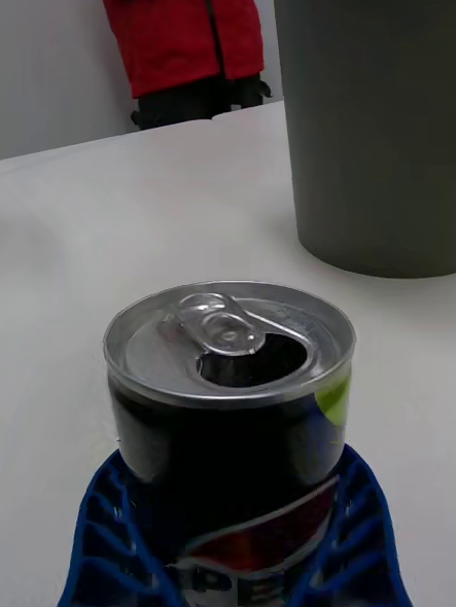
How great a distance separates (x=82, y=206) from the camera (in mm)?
463

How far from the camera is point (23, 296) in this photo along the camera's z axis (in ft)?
0.988

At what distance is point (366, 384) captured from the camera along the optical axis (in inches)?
8.15

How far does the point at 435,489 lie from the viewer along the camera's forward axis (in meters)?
0.158

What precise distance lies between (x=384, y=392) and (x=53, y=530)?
16.0 cm

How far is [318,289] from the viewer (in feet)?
0.924

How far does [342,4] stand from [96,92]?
102.6 centimetres

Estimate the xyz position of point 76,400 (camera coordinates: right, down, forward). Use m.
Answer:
(-0.079, 0.051, 0.210)

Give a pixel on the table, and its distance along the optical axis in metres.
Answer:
(81,249), 0.365 metres

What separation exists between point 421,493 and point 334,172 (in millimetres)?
194

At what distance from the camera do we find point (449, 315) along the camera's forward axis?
247mm

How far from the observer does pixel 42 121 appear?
1041mm

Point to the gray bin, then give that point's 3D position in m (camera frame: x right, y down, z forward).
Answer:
(383, 123), at (0.088, -0.102, 0.229)

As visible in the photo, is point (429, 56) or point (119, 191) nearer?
point (429, 56)

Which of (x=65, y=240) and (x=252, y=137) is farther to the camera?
(x=252, y=137)

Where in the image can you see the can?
[230, 413]

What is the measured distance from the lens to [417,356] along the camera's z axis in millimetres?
220

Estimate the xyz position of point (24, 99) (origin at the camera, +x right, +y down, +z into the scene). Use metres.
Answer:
(-0.504, -0.506, 1.003)

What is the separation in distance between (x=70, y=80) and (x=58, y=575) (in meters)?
1.156

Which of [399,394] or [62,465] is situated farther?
[399,394]
